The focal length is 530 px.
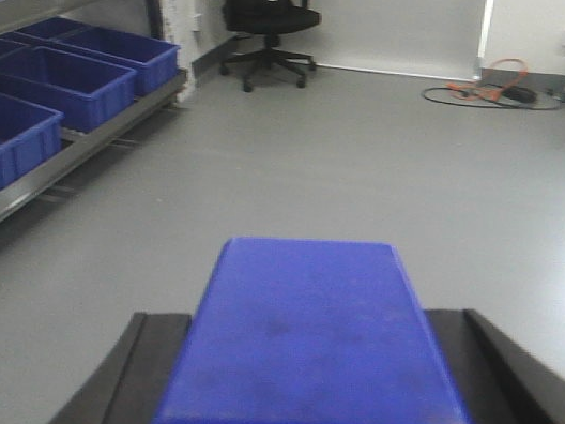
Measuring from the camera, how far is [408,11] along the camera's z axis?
3161 mm

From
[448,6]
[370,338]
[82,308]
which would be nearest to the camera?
[370,338]

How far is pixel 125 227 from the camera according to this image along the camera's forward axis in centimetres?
195.2

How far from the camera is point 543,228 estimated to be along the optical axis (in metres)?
1.85

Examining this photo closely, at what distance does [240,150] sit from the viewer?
97.23 inches

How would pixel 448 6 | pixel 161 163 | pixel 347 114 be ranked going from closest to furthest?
pixel 161 163, pixel 347 114, pixel 448 6

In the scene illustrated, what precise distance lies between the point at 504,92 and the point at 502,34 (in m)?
0.34

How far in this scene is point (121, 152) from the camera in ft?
8.15

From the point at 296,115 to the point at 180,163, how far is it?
0.75 metres

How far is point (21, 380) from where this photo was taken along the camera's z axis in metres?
1.38

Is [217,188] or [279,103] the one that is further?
[279,103]

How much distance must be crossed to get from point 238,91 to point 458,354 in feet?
10.32

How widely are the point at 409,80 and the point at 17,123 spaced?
2200mm

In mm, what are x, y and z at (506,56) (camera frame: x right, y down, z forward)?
(1299, -905, 3025)

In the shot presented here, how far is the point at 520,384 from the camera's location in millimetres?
81

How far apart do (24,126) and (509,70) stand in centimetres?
255.9

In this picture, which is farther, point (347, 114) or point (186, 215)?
point (347, 114)

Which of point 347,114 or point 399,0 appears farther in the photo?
point 399,0

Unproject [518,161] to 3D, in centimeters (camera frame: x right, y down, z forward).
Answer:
(103.5, -22.4, 229.3)

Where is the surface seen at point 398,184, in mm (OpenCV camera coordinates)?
(476, -112, 2154)

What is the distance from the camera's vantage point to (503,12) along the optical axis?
292.7cm

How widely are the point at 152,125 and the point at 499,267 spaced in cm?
183.1

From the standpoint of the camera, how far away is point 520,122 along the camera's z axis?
2656mm
